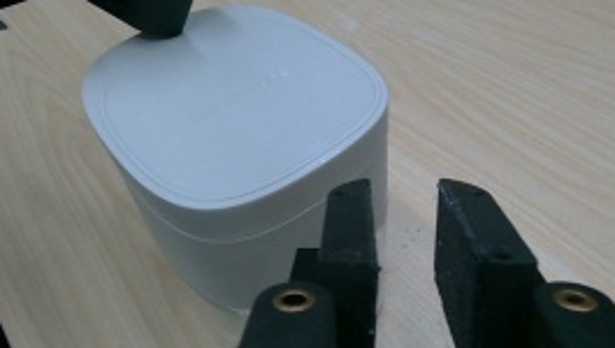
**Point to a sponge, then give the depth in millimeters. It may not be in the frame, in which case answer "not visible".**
not visible

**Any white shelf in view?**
No.

